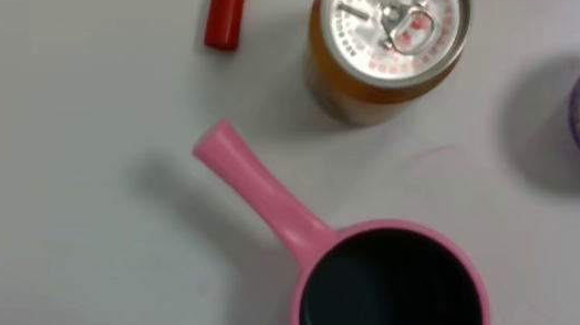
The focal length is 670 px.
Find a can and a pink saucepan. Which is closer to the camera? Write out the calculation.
Can: at (391, 11), depth ≈ 28.0 cm
Pink saucepan: at (391, 321), depth ≈ 35.2 cm
Compare the depths: 28.0 < 35.2
Closer: can
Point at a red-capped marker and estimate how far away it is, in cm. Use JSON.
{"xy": [224, 24], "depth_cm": 36.0}
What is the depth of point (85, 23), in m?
0.38
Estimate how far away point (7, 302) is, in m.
0.38
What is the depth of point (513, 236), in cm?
35.6
